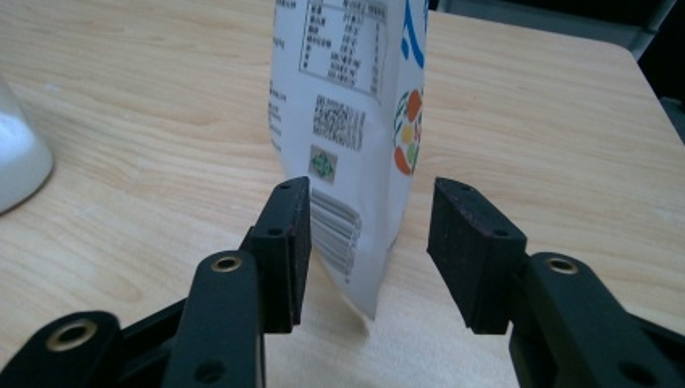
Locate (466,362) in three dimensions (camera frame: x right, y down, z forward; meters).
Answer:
(0.050, 0.067, 0.139)

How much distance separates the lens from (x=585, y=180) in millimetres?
224

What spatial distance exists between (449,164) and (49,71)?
32.5 cm

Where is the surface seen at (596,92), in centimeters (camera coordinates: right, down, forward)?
(22.9, -9.1, 31.1)

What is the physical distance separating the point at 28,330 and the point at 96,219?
59 millimetres

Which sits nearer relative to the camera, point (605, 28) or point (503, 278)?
point (503, 278)

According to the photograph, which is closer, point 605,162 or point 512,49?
point 605,162

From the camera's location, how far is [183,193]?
0.196 m

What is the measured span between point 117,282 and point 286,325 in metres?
0.117

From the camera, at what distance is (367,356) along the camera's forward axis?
13.9cm

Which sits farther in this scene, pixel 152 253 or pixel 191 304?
pixel 152 253

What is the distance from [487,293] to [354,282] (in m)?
0.069

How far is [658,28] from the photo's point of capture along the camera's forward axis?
1.155 m

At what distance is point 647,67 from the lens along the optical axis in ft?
4.009

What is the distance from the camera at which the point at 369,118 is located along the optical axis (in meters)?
0.113

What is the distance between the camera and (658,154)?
0.817ft

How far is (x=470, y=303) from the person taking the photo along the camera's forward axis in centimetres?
8.0
